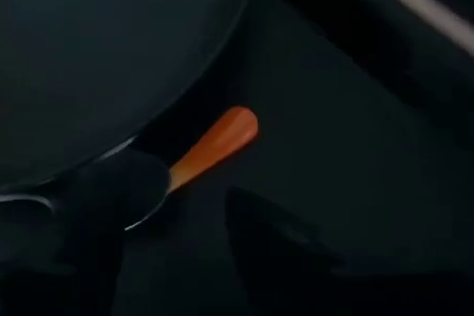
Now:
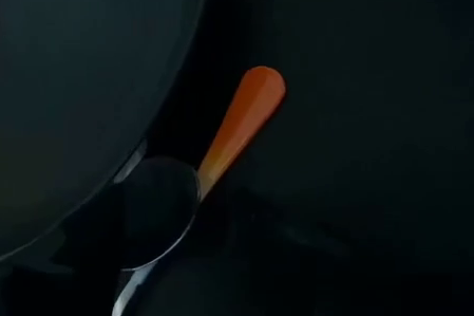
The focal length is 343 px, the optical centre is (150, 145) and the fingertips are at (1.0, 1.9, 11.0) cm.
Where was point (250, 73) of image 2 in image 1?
[232, 111]
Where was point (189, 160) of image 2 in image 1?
[164, 160]
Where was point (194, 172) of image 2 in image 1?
[167, 169]
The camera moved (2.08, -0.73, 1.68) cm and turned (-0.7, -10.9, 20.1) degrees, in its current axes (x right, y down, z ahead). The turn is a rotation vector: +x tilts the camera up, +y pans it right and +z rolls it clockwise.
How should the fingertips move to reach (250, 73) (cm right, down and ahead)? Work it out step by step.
Match in image 1: (232, 111)
Lens distortion: small
Without the rotation = (232, 111) rotated by (0.7, 10.9, -20.1) degrees = (285, 65)
Parallax in x = 285 − 250 = 35 px
Pixels from centre = 285 − 150 = 135 px
Depth = (focal length × move right − pixels from centre × move ahead) / parallax = (343 × 2.08 − 135 × 1.68) / 35 = (713.44 − 226.8) / 35 = 486.64 / 35 = 13.9 cm
Right of the camera = (x − centre x) × depth / focal length = (250 − 150) × 13.9 / 343 = 4.1 cm
Down from the camera = (y − centre y) × depth / focal length = (73 − 145) × 13.9 / 343 = -2.9 cm
From the fingertips = (right, down, depth) − fingertips = (4.1, -2.9, 13.9) − (1.0, 1.9, 11.0) = (3.1, -4.8, 2.9) cm
Would the fingertips close on that exact spot? no
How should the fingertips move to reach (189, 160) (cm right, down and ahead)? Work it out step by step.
Match in image 1: (164, 160)
Lens distortion: small
Without the rotation = (164, 160) rotated by (0.7, 10.9, -20.1) degrees = (233, 139)
Parallax in x = 233 − 189 = 44 px
Pixels from centre = 233 − 150 = 83 px
Depth = (focal length × move right − pixels from centre × move ahead) / parallax = (343 × 2.08 − 83 × 1.68) / 44 = (713.44 − 139.44) / 44 = 574 / 44 = 13.0 cm
Right of the camera = (x − centre x) × depth / focal length = (189 − 150) × 13.0 / 343 = 1.5 cm
Down from the camera = (y − centre y) × depth / focal length = (160 − 145) × 13.0 / 343 = 0.6 cm
From the fingertips = (right, down, depth) − fingertips = (1.5, 0.6, 13.0) − (1.0, 1.9, 11.0) = (0.5, -1.3, 2.0) cm
Would the fingertips close on that exact spot? no
